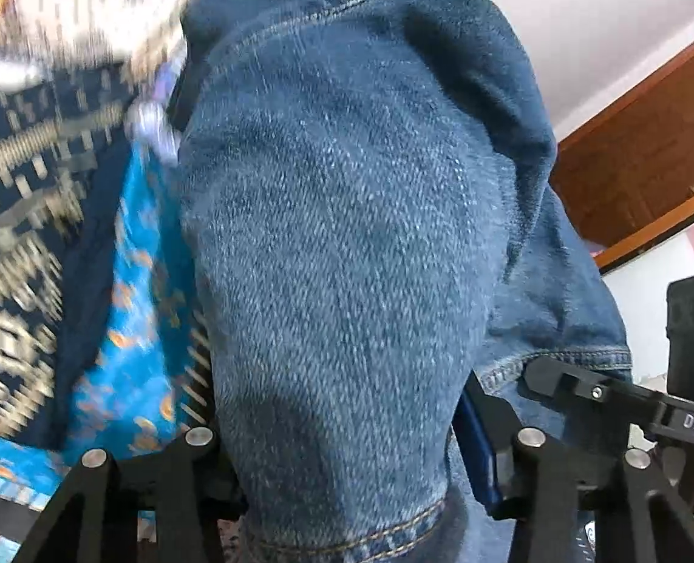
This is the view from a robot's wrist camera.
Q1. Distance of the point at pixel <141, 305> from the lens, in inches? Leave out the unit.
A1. 7

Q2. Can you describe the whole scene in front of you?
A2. A large piece of blue denim with visible stitching fills the middle of my view, close to my black gripper fingers. To the left are patterned fabrics, one dark with a pale design and one bright blue with orange touches. A pale wall and a brown wooden surface show at the upper right.

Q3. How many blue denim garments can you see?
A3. Just one.

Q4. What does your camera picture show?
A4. It shows a blue denim garment up close by my black gripper, with patterned fabrics to the left and a pale wall and brown wood behind on the right.

